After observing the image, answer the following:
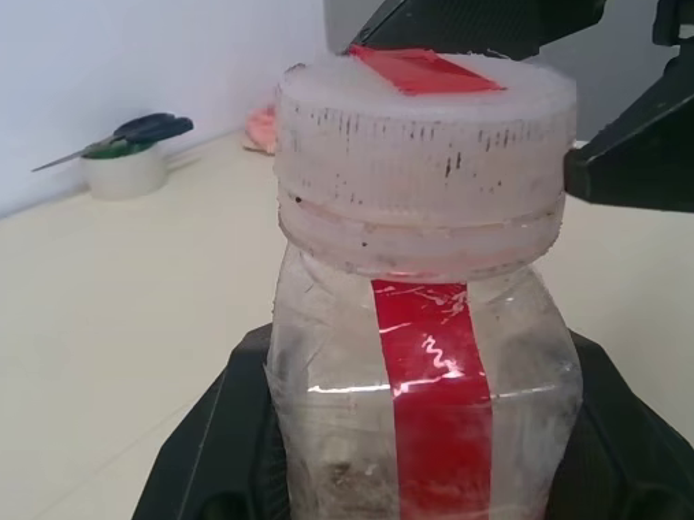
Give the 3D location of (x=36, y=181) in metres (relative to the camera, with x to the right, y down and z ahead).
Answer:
(-0.327, -0.083, 0.575)

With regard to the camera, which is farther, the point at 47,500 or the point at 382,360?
the point at 47,500

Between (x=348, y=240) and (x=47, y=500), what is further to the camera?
(x=47, y=500)

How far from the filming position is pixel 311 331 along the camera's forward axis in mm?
65

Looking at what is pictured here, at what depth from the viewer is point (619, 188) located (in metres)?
0.069

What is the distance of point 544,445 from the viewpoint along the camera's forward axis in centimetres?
6.3

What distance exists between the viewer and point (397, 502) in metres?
0.064

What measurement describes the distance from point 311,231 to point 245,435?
25 mm

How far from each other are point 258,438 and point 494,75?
0.053 m

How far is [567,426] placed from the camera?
0.064 meters

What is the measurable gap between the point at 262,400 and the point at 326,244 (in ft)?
0.072

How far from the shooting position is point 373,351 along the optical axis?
61mm

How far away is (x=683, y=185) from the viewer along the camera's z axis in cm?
6.8

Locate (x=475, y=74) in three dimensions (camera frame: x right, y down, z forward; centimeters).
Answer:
(1.6, -2.3, 6.8)

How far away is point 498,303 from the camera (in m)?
0.065

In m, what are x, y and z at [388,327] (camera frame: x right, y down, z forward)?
(0.005, 0.008, 0.062)

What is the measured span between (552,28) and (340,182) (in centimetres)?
7.6

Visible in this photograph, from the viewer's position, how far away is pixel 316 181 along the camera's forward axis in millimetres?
61

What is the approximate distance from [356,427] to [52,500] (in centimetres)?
24.9

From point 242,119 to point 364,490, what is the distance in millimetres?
763
